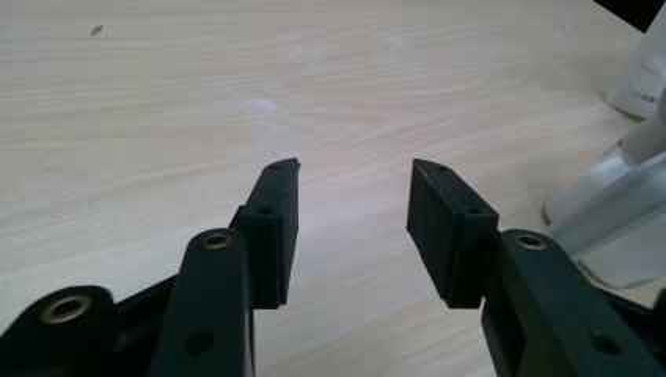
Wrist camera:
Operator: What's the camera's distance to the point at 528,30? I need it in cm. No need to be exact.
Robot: 42 centimeters, roughly.
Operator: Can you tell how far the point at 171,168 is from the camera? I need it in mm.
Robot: Somewhere near 199 millimeters.
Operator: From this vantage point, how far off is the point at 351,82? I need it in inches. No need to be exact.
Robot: Its depth is about 11 inches.
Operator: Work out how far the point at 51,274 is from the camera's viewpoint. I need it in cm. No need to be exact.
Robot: That's 15 centimeters.
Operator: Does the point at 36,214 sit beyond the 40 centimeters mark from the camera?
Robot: no
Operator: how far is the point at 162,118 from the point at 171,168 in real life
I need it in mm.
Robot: Roughly 43 millimeters in a straight line.
